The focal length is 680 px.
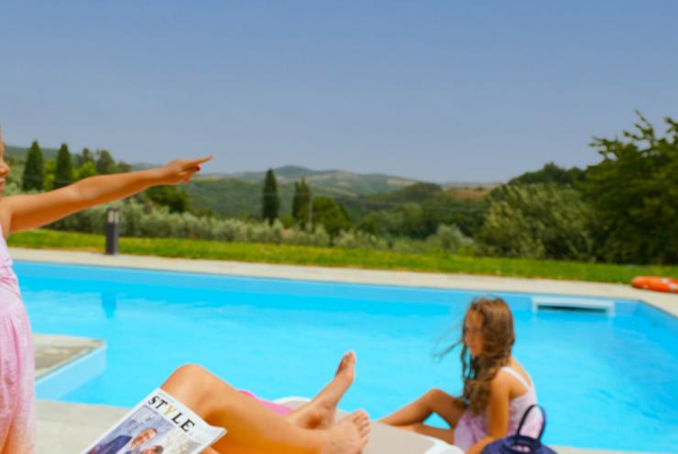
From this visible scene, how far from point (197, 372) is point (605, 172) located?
13.1 meters

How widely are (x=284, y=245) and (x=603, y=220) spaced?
6433 mm

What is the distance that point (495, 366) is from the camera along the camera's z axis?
344 centimetres

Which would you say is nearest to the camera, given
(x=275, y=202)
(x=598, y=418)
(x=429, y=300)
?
(x=598, y=418)

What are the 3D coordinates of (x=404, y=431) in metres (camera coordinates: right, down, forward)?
(0.26, 0.80, 2.78)

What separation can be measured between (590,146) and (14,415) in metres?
13.5

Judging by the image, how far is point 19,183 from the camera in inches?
690

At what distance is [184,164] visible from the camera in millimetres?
2906

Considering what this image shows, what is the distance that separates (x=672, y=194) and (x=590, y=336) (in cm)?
533

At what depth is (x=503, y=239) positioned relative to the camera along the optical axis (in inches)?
572

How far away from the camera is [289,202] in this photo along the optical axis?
19.4m

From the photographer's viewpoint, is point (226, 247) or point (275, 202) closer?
point (226, 247)

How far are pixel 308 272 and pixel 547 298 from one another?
3.56 meters

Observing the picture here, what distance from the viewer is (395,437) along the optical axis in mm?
2704

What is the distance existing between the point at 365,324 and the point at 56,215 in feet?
23.2

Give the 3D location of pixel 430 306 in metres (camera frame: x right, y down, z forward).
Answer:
(1.26, 1.09, 9.64)

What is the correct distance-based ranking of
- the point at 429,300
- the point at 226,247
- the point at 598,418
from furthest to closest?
1. the point at 226,247
2. the point at 429,300
3. the point at 598,418

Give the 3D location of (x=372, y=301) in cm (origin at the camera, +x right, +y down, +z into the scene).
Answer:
(47, 104, 988)

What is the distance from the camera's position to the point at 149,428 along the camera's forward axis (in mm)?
1753

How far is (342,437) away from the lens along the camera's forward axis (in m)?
2.46

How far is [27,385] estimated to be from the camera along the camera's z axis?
7.26ft
